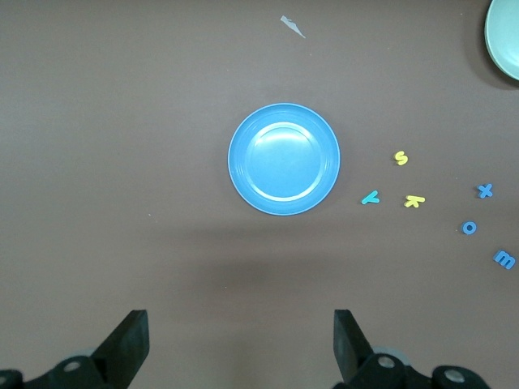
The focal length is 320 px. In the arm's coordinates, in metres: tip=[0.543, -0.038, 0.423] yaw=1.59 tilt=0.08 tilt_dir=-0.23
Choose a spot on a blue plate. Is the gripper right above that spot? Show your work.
Blue plate: at (284, 149)
Where the gripper would land: (260, 194)
Error right in the image ~ 0.044 m
Error up in the image ~ 0.081 m
Image right, in the arm's axes = (cos(yaw), sin(yaw)) = (cos(1.59), sin(1.59)) = (-0.019, 1.000)
Image up, in the arm's axes = (-sin(yaw), cos(yaw)) = (-1.000, -0.019)
Move = error right * image right + error up * image up = 0.044 * (-0.019, 1.000) + 0.081 * (-1.000, -0.019) = (-0.082, 0.042) m
New position = tip + move = (0.543, -0.038) + (-0.082, 0.042) = (0.461, 0.004) m
Length of the move = sqrt((-0.082)**2 + 0.042**2) = 0.092 m
Lined up (within 0.02 m)? 0.092 >= 0.02, so no
